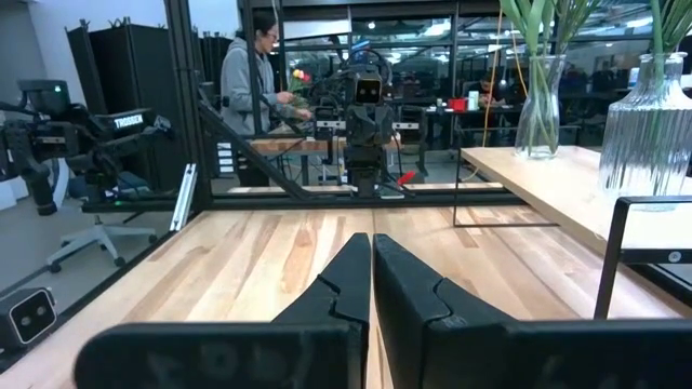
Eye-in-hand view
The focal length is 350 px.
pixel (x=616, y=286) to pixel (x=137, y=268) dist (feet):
2.2
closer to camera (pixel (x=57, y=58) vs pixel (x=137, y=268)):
pixel (x=137, y=268)
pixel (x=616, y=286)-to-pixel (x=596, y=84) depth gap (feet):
13.0
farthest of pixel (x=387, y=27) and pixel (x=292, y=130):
pixel (x=387, y=27)
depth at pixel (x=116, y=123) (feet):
2.5
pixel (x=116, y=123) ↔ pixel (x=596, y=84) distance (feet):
17.5
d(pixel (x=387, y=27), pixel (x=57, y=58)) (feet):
12.6
